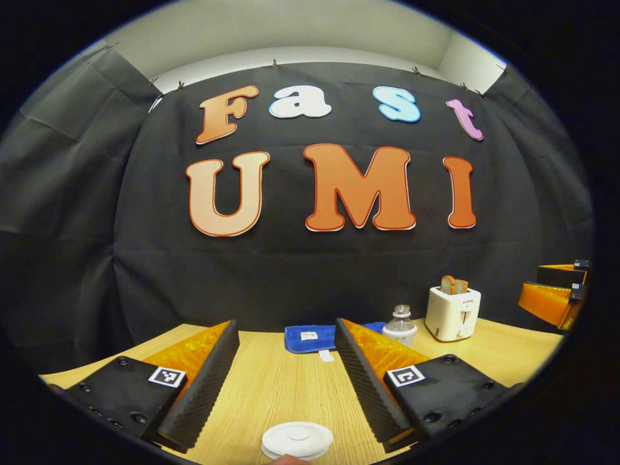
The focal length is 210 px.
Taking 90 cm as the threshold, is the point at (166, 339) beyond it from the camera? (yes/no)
No.

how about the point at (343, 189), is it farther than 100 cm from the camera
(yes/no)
No.

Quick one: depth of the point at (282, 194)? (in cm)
61.2 cm.

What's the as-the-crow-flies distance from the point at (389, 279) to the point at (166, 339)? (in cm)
74.4 cm.

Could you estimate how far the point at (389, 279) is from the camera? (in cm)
59.2 cm.

